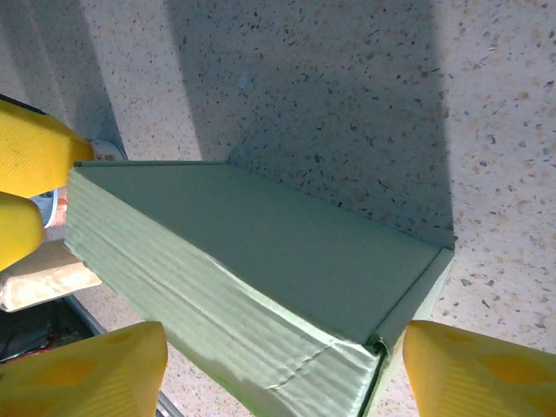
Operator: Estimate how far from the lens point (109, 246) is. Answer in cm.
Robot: approximately 14 centimetres
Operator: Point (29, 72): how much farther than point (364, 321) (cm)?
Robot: approximately 30 centimetres
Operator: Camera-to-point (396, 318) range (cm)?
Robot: approximately 9 centimetres
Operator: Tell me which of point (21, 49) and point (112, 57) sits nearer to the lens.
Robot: point (112, 57)
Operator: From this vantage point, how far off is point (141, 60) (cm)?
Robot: approximately 27 centimetres
